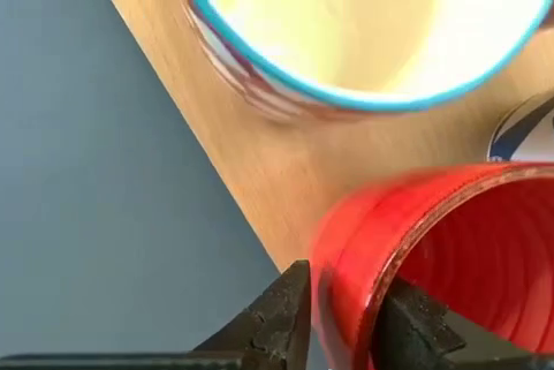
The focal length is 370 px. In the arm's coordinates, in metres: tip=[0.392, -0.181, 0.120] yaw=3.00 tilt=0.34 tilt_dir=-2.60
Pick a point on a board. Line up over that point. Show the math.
Board: pixel (278, 173)
Where the gripper would land: (284, 230)
Offset right in the picture ~ -0.003 m
Offset up in the picture ~ 0.027 m
Picture right, in the arm's axes = (cos(yaw), sin(yaw)) = (cos(3.00), sin(3.00)) = (-0.990, 0.141)
Picture up, in the arm's axes = (-sin(yaw), cos(yaw)) = (-0.141, -0.990)
Move = offset right * picture right + offset up * picture up = -0.003 * (-0.990, 0.141) + 0.027 * (-0.141, -0.990) = (-0.001, -0.027) m
Target = tip + move = (0.392, -0.181) + (-0.001, -0.027) = (0.391, -0.208) m
Distance to move = sqrt((-0.001)**2 + (-0.027)**2) = 0.027 m
Lined up before moving (within 0.02 m)? 0.027 >= 0.02, so no
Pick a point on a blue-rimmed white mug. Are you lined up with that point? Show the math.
Blue-rimmed white mug: pixel (369, 47)
Where the gripper would land: (284, 230)
Offset right in the picture ~ 0.040 m
Offset up in the picture ~ 0.086 m
Picture right, in the arm's axes = (cos(yaw), sin(yaw)) = (cos(3.00), sin(3.00)) = (-0.990, 0.141)
Picture up, in the arm's axes = (-sin(yaw), cos(yaw)) = (-0.141, -0.990)
Move = offset right * picture right + offset up * picture up = 0.040 * (-0.990, 0.141) + 0.086 * (-0.141, -0.990) = (-0.052, -0.079) m
Target = tip + move = (0.392, -0.181) + (-0.052, -0.079) = (0.340, -0.260) m
Distance to move = sqrt((-0.052)**2 + (-0.079)**2) = 0.095 m
Lined up (within 0.02 m)? 0.095 >= 0.02, so no
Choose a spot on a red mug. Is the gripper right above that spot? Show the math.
Red mug: pixel (507, 265)
Where the gripper would land: (284, 230)
Offset right in the picture ~ 0.064 m
Offset up in the picture ~ -0.004 m
Picture right, in the arm's axes = (cos(yaw), sin(yaw)) = (cos(3.00), sin(3.00)) = (-0.990, 0.141)
Picture up, in the arm's axes = (-sin(yaw), cos(yaw)) = (-0.141, -0.990)
Move = offset right * picture right + offset up * picture up = 0.064 * (-0.990, 0.141) + (-0.004) * (-0.141, -0.990) = (-0.063, 0.013) m
Target = tip + move = (0.392, -0.181) + (-0.063, 0.013) = (0.329, -0.168) m
Distance to move = sqrt((-0.063)**2 + 0.013**2) = 0.064 m
Lined up (within 0.02 m)? 0.064 >= 0.02, so no
